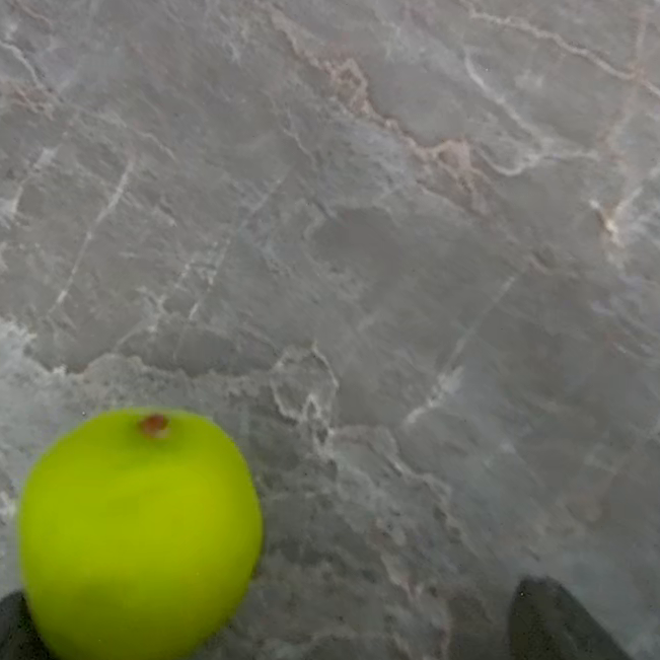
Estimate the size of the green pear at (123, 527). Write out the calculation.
Actual size ≈ 2.9 cm
Edges: (51, 448), (216, 630)
Apparent size = √((216 − 51)² + (630 − 448)²) = 246 px
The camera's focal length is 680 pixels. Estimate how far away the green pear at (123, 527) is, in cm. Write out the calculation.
Distance from the camera = focal length × actual size / apparent size = 680 × 2.9 / 246 = 8.0 cm
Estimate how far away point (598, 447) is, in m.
0.10
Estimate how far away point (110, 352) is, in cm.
11.2
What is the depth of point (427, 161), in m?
0.12
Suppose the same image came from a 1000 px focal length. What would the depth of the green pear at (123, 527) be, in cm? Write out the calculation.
Distance from the camera = focal length × actual size / apparent size = 1000 × 2.9 / 246 = 11.8 cm
